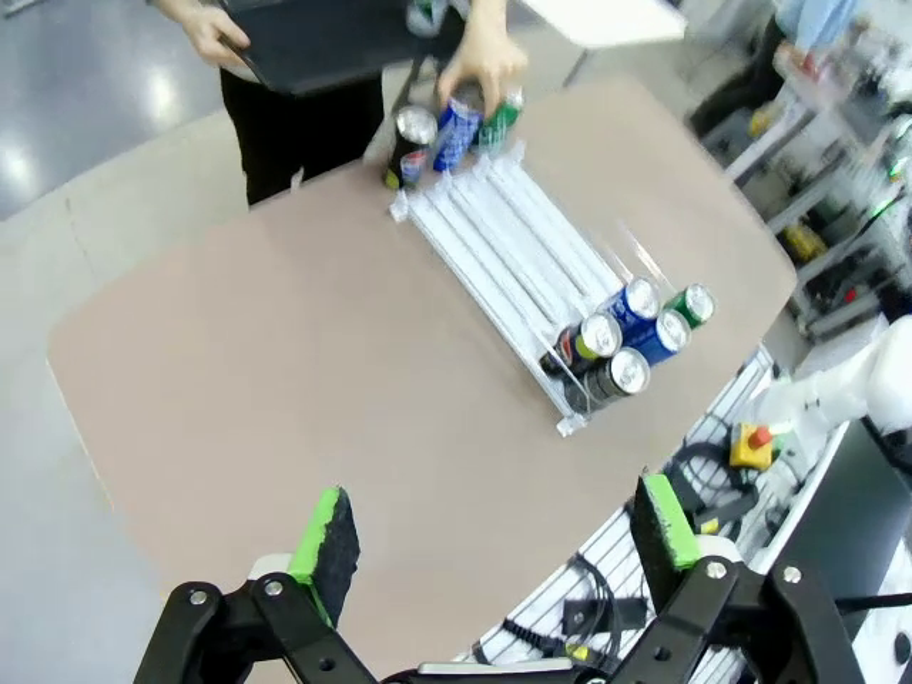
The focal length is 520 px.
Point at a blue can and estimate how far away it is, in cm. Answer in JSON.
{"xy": [663, 335], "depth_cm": 55.9}
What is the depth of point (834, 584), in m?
0.77
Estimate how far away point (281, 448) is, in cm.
53.9
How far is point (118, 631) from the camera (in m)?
1.02
